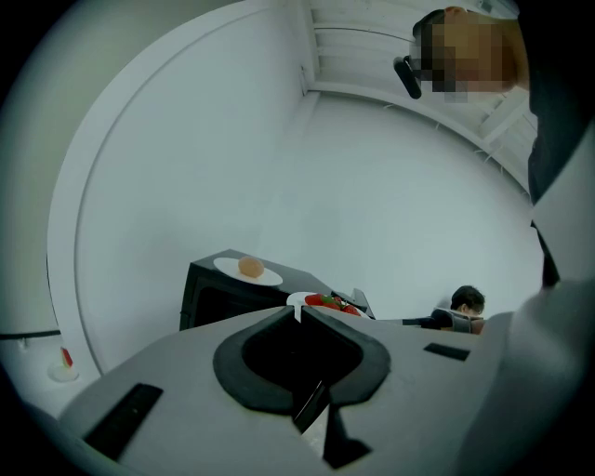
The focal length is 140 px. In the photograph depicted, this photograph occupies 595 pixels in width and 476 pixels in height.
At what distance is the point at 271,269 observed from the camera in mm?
470

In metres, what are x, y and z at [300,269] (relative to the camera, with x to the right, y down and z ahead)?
(0.012, 0.219, 0.923)

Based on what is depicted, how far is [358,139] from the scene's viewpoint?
0.967 metres

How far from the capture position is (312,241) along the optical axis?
93.3cm

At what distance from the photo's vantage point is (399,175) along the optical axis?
88.8 cm

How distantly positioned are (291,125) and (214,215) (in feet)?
3.323

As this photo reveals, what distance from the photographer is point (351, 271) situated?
2.879 feet

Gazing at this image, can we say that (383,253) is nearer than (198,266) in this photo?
No

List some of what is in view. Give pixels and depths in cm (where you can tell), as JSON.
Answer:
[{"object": "strawberry plate", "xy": [325, 302]}, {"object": "bun plate", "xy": [229, 269], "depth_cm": 26.2}]

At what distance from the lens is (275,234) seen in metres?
0.978

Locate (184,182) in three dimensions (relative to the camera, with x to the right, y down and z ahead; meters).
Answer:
(-0.475, -0.224, 0.468)

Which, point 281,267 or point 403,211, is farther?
point 403,211

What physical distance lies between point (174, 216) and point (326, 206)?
0.863 metres

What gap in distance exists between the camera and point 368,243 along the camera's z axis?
0.879 meters

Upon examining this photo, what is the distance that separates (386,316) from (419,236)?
24.00 inches

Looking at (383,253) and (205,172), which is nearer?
(205,172)

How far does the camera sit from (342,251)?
90.0 cm

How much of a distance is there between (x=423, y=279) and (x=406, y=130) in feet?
4.203
